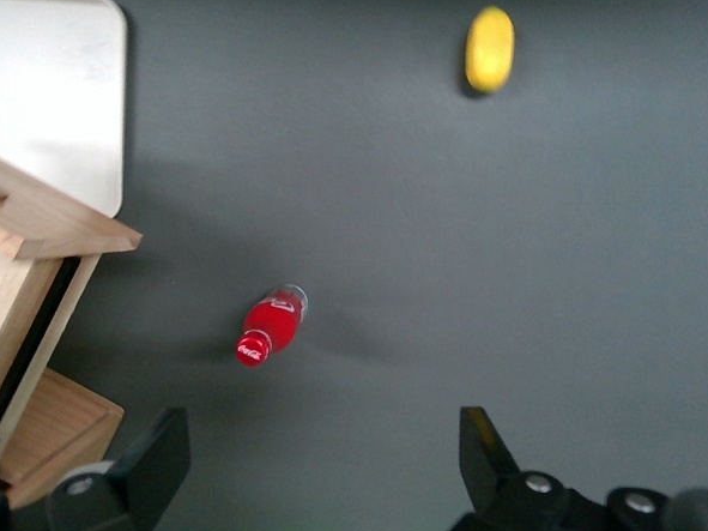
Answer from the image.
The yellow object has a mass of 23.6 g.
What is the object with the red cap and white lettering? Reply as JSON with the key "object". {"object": "bottle"}
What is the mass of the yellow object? 23.6 g
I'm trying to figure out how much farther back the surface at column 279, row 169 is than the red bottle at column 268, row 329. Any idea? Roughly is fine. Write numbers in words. five inches
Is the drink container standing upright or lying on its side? Lying on its side
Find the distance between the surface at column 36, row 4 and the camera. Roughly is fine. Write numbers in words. twenty-one inches
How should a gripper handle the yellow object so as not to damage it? Grip gently across its narrow sides
